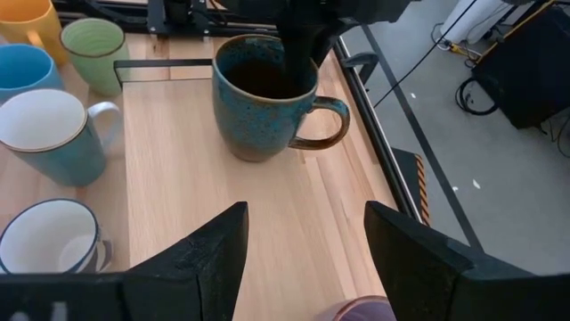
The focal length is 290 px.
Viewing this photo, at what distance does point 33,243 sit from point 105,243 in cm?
8.1

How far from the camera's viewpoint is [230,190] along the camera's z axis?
326mm

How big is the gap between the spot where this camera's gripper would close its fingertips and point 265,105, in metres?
0.15

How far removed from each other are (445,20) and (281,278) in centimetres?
317.1

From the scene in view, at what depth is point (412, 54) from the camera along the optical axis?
2.30m

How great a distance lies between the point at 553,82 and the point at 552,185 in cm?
67.2

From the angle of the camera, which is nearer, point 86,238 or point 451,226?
point 86,238

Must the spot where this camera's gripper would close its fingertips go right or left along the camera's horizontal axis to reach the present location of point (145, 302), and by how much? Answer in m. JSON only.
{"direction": "left", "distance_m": 0.030}

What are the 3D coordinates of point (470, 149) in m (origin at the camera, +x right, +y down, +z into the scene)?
(1.239, -0.090, 1.907)

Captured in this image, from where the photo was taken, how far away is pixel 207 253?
0.07 m

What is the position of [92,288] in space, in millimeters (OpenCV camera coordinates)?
(-23, 15, 35)

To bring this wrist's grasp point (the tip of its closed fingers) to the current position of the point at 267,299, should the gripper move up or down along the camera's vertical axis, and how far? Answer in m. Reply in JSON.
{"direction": "down", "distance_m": 0.113}

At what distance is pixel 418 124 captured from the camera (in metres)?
1.91

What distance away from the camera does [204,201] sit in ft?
1.02

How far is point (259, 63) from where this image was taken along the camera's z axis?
295 mm

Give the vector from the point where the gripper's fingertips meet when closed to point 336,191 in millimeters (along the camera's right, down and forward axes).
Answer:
(85, 33, 419)

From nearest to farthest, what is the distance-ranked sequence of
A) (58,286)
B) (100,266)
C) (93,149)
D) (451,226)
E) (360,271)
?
(58,286) → (100,266) → (93,149) → (360,271) → (451,226)

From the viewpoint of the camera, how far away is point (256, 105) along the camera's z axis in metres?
0.24

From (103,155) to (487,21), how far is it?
3032 mm

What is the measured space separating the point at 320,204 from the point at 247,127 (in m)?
0.28

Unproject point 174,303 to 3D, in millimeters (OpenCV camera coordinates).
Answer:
(-19, 24, 49)

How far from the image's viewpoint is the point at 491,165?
1.87 metres

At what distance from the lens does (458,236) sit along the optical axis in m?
1.55

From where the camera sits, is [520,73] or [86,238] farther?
[520,73]

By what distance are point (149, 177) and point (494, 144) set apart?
231.8 centimetres

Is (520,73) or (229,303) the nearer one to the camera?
(229,303)

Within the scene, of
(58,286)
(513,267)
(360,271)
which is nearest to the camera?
(58,286)
